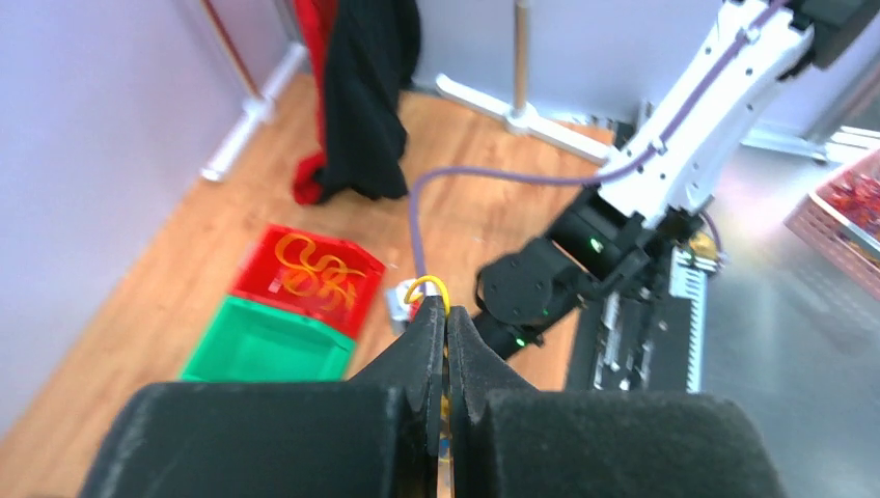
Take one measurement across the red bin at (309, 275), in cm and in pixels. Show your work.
True size: about 18.4 cm
Opposite edges: (252, 254), (373, 298)
Apparent size = sqrt((373 - 252)^2 + (298 - 254)^2) = 129 px
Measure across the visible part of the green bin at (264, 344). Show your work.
True size: about 18.7 cm
Opposite edges: (202, 339), (350, 339)
Apparent size = 350 - 202 = 148 px
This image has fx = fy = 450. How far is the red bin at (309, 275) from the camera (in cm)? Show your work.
Depth = focal length * true size / apparent size = 450 * 18.4 / 129 = 64.2 cm
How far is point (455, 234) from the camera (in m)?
0.724
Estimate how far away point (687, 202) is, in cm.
51.8
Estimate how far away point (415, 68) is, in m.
0.846
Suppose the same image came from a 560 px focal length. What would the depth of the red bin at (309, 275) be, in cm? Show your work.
Depth = focal length * true size / apparent size = 560 * 18.4 / 129 = 79.9 cm
